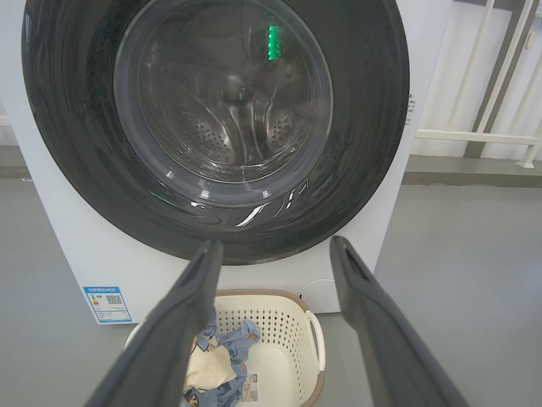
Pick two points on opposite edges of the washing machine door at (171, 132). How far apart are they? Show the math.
Physical size ≈ 45.7 cm
Endpoints: (40, 132), (401, 132)
Apparent size = 401 − 40 = 361 px
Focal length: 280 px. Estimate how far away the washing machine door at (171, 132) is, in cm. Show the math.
Distance = focal length × physical size / apparent size = 280 × 45.7 / 361 = 35.4 cm
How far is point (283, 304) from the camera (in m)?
0.510
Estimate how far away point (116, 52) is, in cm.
32.9
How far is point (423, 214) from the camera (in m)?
1.052
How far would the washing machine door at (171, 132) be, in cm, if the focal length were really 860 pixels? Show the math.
Distance = focal length × physical size / apparent size = 860 × 45.7 / 361 = 108.9 cm
